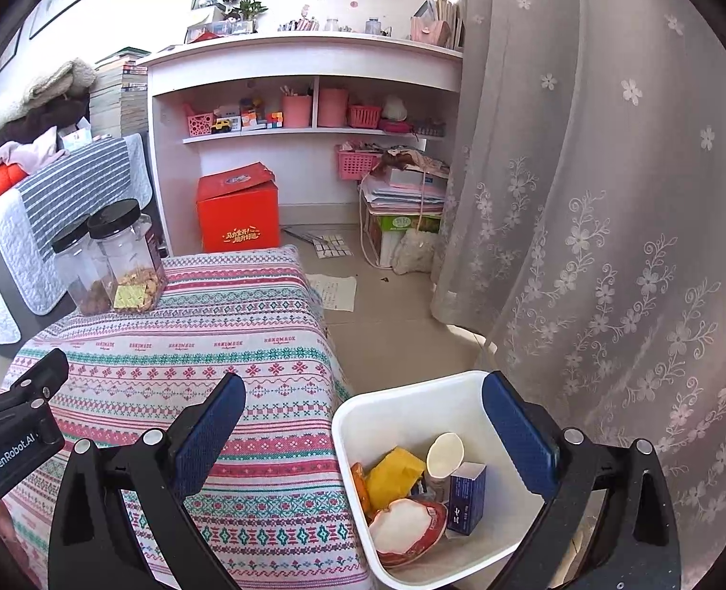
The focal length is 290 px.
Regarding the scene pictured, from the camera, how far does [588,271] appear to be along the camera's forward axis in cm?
34.3

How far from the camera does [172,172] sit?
74.9 cm

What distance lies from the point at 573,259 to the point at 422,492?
43.2cm

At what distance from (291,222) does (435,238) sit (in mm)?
668

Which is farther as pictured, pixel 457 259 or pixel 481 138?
pixel 457 259

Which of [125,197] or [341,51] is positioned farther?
[125,197]

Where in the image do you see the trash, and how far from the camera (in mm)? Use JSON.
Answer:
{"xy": [408, 501], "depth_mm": 316}

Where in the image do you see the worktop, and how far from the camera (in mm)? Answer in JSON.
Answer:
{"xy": [185, 360], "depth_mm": 321}

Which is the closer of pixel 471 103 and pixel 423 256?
pixel 471 103

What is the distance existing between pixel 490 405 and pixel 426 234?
0.841 meters

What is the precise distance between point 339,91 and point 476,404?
3.284 feet

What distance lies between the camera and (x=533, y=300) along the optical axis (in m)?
0.423

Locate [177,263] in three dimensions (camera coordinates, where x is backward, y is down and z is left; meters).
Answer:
(-0.469, -0.060, 0.349)

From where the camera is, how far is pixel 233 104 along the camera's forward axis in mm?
814

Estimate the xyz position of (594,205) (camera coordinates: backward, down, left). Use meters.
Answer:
(-0.296, -0.124, -0.320)

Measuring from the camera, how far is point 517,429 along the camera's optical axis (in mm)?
74

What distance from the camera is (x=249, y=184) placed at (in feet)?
2.650

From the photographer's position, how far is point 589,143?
268 mm

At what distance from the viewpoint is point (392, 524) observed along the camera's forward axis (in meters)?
0.292
